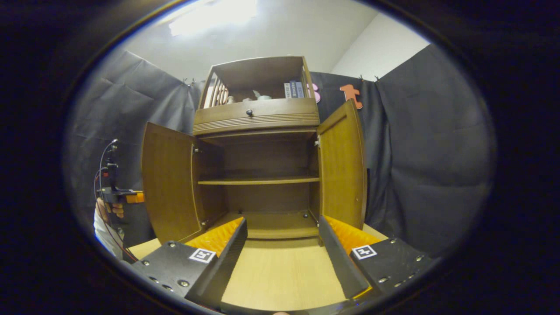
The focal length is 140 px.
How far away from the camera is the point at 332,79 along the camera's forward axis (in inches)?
41.65

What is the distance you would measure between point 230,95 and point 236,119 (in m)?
0.574

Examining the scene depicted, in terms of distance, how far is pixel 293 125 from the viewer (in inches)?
21.35

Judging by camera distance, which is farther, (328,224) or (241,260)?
(241,260)

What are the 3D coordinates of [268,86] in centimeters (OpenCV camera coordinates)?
(-9.5, -63.4, 92.5)

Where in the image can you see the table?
[284,271]

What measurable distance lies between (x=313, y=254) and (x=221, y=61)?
2713 millimetres

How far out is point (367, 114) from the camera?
100.7 centimetres

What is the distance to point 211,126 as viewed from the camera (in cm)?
52.2

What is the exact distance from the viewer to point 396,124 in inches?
33.81

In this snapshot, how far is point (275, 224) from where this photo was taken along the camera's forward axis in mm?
736

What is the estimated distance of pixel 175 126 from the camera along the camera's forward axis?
78.9cm

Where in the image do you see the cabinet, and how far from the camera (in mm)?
(258, 116), 537 mm

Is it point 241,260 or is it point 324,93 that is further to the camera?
point 324,93

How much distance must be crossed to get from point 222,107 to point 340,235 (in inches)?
24.57

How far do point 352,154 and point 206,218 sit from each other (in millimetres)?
704

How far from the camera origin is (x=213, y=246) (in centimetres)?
8.3

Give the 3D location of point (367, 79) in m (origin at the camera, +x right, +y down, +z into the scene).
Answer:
(1.003, -1.069, 1.139)

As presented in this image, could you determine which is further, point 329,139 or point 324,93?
point 324,93
